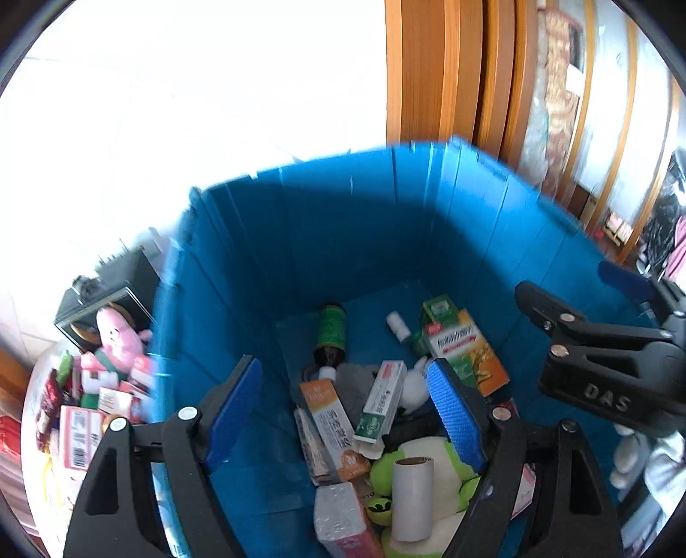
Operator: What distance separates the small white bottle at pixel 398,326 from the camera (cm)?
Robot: 44.9 cm
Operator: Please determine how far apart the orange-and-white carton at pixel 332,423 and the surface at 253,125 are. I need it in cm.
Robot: 55.2 cm
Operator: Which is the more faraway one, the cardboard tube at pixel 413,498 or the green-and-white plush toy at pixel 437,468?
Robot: The green-and-white plush toy
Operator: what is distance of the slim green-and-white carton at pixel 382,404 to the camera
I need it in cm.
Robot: 30.9 cm
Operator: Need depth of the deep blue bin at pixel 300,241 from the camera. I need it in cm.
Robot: 38.6 cm
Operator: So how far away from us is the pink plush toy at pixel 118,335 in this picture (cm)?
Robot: 33.7 cm
